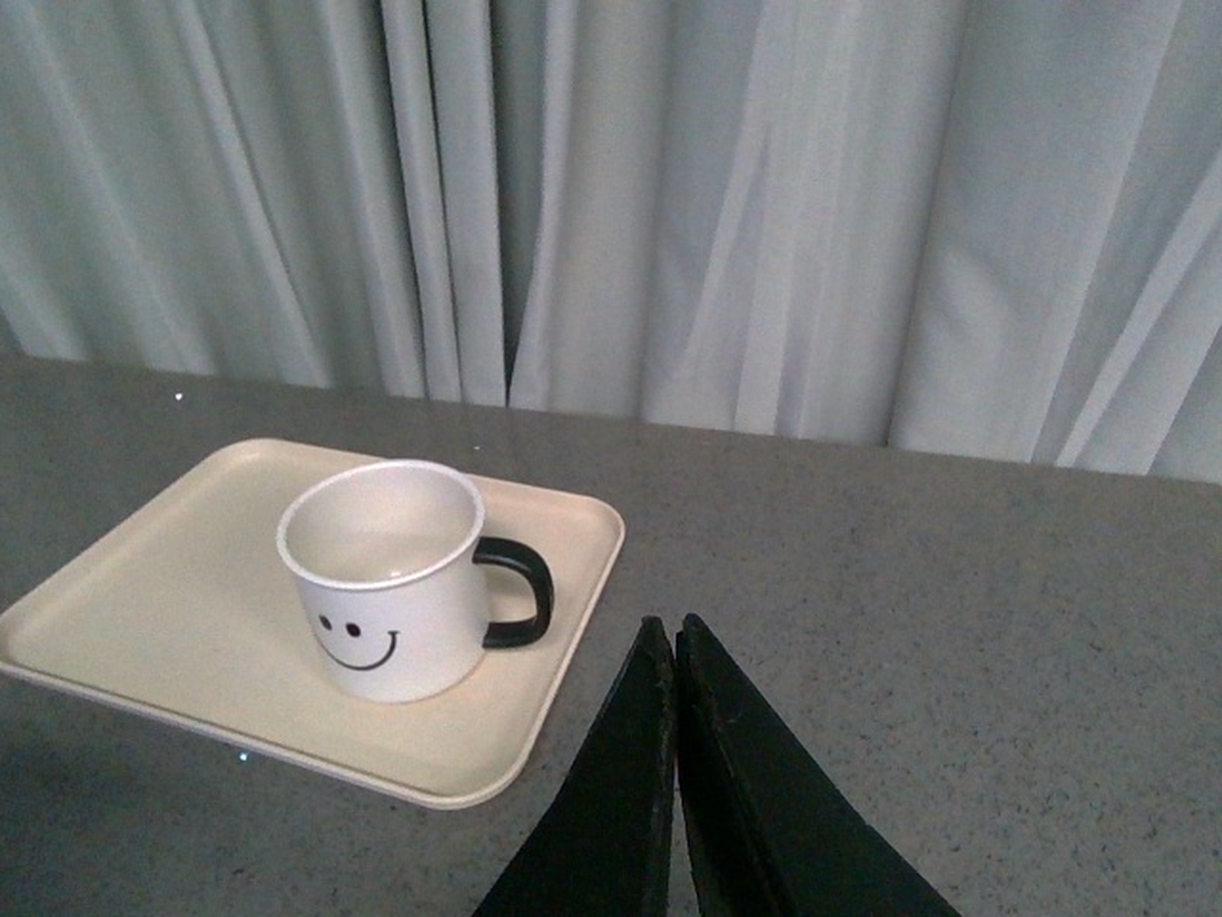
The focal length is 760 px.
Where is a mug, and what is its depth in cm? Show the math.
Pixel: (384, 543)
Edge pixels: (374, 463), (461, 680)
Span in the image = √((461 − 374)² + (680 − 463)²) = 234 px
True span ≈ 11.6 cm
Depth = focal length × true span / span in the image = 760 × 11.6 / 234 = 37.7 cm
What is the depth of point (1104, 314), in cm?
46.3
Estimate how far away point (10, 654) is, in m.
0.397
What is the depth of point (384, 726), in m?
0.359
